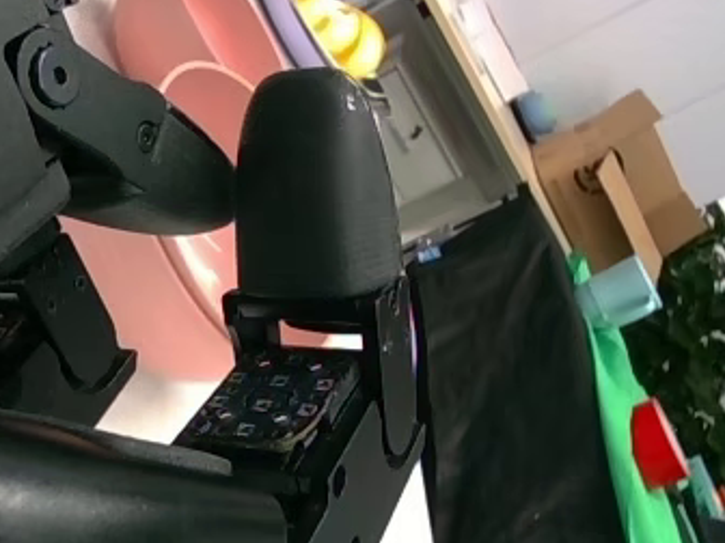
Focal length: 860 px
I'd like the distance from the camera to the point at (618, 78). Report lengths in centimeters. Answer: 216
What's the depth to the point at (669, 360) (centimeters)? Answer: 345
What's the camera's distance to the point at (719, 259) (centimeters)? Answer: 353
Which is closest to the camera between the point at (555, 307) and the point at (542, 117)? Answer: point at (555, 307)
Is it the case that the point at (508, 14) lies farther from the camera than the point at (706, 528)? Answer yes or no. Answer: yes
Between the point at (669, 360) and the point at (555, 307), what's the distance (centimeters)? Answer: 262
